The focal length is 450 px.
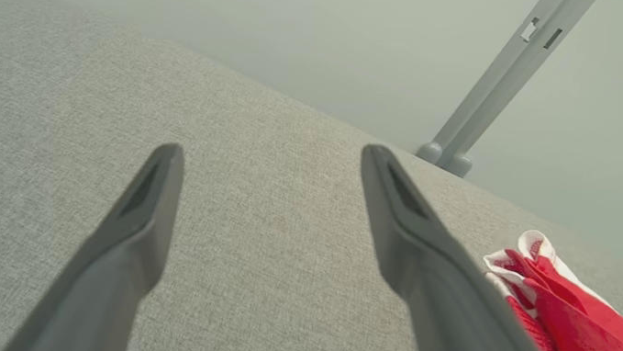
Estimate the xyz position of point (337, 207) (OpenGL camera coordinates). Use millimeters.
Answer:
(19, -23, -343)

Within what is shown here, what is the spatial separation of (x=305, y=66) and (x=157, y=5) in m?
0.265

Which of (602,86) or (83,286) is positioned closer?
(83,286)

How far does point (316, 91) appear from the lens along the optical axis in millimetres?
770

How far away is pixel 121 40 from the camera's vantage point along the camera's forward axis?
0.392 meters

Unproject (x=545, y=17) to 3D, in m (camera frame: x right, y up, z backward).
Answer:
(0.343, 0.232, -0.677)

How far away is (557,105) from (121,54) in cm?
68.5

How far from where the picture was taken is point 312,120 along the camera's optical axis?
1.418 ft

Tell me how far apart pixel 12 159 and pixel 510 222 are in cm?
42.4

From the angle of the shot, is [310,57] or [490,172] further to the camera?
[490,172]

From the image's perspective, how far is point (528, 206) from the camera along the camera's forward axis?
886mm

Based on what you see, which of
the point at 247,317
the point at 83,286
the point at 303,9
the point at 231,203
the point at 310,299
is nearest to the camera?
the point at 83,286

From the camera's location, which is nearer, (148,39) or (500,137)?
(148,39)

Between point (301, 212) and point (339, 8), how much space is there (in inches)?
18.16

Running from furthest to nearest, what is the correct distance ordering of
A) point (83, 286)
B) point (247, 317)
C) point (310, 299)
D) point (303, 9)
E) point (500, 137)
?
point (500, 137) → point (303, 9) → point (310, 299) → point (247, 317) → point (83, 286)

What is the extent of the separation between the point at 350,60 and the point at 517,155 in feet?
1.125

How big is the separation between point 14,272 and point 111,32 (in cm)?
27.0

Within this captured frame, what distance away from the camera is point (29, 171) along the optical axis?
0.797ft

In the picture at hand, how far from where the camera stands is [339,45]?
71.8 cm

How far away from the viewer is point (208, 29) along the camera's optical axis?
710 mm

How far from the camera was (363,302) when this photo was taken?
28.7 cm

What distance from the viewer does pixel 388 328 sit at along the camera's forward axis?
28.2 cm

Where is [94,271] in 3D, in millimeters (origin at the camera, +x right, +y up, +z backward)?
(-37, -16, -74)
